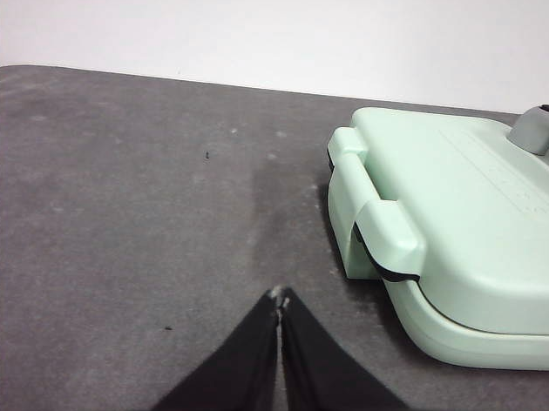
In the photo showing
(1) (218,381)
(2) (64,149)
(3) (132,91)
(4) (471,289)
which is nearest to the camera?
(1) (218,381)

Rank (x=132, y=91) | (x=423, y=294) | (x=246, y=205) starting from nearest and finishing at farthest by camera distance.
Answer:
(x=423, y=294) → (x=246, y=205) → (x=132, y=91)

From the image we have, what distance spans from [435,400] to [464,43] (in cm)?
63.7

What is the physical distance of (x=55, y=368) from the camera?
0.715 feet

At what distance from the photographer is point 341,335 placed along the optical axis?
0.844 ft

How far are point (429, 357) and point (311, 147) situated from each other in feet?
1.01

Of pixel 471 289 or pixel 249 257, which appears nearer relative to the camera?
pixel 471 289

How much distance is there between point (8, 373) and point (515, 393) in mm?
288

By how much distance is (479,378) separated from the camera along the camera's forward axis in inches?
9.53

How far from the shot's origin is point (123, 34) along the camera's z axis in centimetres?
63.5

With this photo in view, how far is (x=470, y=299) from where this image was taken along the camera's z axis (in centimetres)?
19.7

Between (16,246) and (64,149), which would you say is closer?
(16,246)

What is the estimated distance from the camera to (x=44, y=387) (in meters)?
0.21

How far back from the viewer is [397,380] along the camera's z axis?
23.4cm

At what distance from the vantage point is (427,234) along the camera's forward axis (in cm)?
22.2

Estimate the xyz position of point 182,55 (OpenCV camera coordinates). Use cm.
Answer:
(-15.2, -24.8, 65.9)

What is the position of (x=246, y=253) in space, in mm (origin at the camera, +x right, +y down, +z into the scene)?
(-23, 39, 316)

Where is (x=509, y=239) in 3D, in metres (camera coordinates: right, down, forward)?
(0.130, 0.019, 0.218)

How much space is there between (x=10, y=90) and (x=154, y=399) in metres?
0.52

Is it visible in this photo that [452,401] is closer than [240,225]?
Yes

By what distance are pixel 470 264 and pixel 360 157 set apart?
0.470 ft

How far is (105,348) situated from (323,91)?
58.6 cm

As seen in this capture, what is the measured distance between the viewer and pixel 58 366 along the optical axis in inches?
8.64
